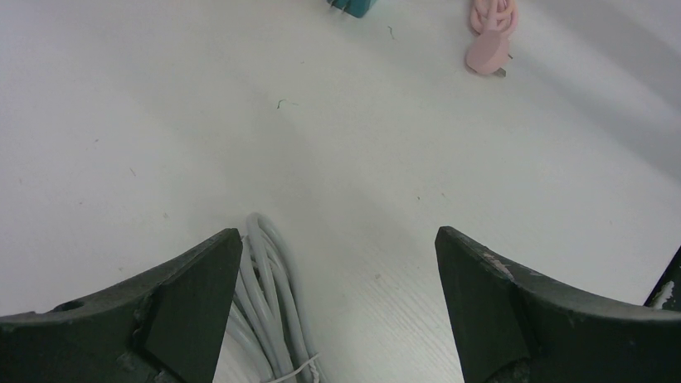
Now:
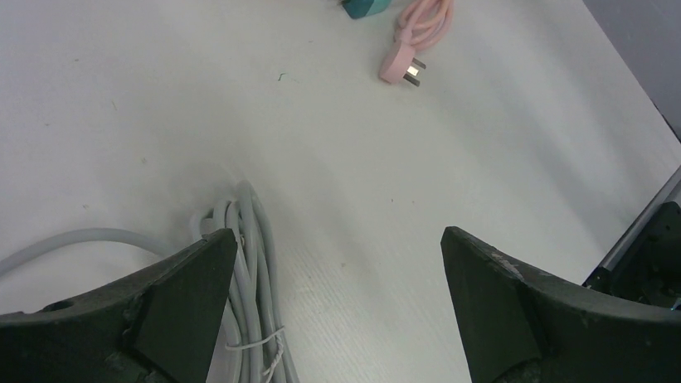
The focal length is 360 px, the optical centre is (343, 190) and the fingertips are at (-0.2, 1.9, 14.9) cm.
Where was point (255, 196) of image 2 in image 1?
[271, 225]
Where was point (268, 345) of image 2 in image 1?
[302, 375]
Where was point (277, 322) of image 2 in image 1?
[310, 350]
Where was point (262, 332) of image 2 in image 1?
[294, 363]
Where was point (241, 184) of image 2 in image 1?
[250, 217]
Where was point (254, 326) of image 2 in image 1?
[283, 358]
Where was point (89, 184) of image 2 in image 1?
[122, 247]
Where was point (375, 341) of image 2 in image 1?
[429, 353]
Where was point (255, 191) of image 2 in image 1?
[270, 221]
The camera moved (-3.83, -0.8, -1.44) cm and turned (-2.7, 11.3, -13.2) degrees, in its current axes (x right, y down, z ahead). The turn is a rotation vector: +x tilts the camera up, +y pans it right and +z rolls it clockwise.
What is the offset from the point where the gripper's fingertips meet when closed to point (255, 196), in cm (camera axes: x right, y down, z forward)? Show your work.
Match in image 1: (271, 225)
Lens distortion: small
Without the rotation = (271, 225) rotated by (2.7, -11.3, 13.2) degrees = (189, 183)
Parallax in x = 189 - 255 = -66 px
Pixels from centre = 189 - 343 = -154 px
Depth = (focal length × move right - pixels from centre × move ahead) / parallax = (360 × (-3.83) - (-154) × (-1.44)) / (-66) = (-1378.8 - 221.76) / (-66) = -1600.56 / (-66) = 24.3 cm
Right of the camera = (x - centre x) × depth / focal length = (255 - 343) × 24.3 / 360 = -5.9 cm
Down from the camera = (y - centre y) × depth / focal length = (196 - 190) × 24.3 / 360 = 0.4 cm
From the fingertips = (right, down, depth) - fingertips = (-5.9, 0.4, 24.3) - (-0.2, 1.9, 14.9) = (-5.7, -1.5, 9.4) cm
Between the fingers? no
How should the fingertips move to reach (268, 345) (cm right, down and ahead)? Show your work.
Match in image 1: (302, 375)
Lens distortion: small
Without the rotation = (302, 375) rotated by (2.7, -11.3, 13.2) degrees = (188, 341)
Parallax in x = 188 - 268 = -80 px
Pixels from centre = 188 - 343 = -155 px
Depth = (focal length × move right - pixels from centre × move ahead) / parallax = (360 × (-3.83) - (-155) × (-1.44)) / (-80) = (-1378.8 - 223.2) / (-80) = -1602 / (-80) = 20.0 cm
Right of the camera = (x - centre x) × depth / focal length = (268 - 343) × 20.0 / 360 = -4.2 cm
Down from the camera = (y - centre y) × depth / focal length = (345 - 190) × 20.0 / 360 = 8.6 cm
From the fingertips = (right, down, depth) - fingertips = (-4.2, 8.6, 20.0) - (-0.2, 1.9, 14.9) = (-4.0, 6.7, 5.1) cm
Between the fingers? no
